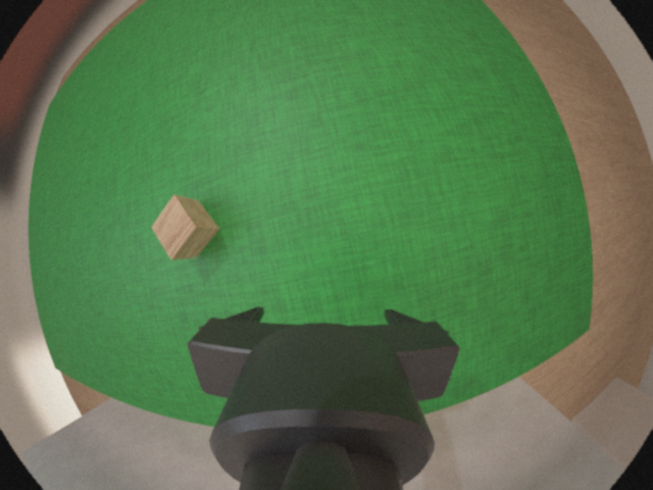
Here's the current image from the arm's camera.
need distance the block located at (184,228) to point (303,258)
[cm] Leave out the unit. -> 12.3
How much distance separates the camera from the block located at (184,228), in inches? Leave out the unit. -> 7.7
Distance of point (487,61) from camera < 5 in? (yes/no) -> no
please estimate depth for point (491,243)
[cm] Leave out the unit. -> 20.8
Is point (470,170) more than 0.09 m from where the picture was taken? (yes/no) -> yes
